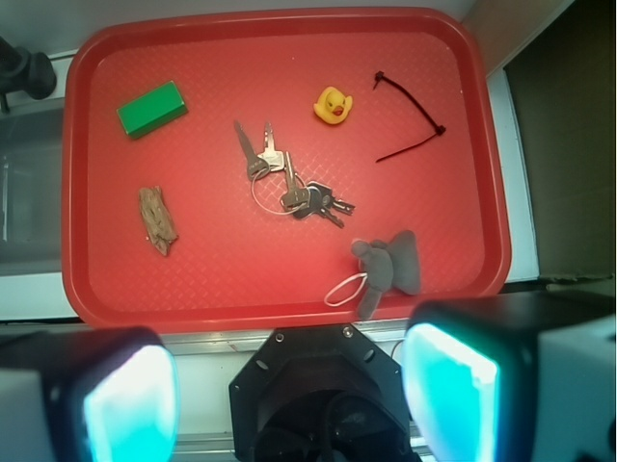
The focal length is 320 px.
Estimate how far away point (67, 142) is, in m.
0.28
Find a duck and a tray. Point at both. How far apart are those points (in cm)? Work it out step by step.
Duck: at (335, 104), depth ≈ 29.1 cm
Tray: at (86, 242), depth ≈ 27.9 cm
Offset in the image plane ≈ 25.9 cm
Depth offset = 29.1 − 27.9 = 1.2 cm
Total distance = √(offset in the image plane² + depth offset²) = √(25.9² + 1.2²) = 25.9 cm
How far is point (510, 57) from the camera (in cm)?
25.9
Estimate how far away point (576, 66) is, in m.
0.23
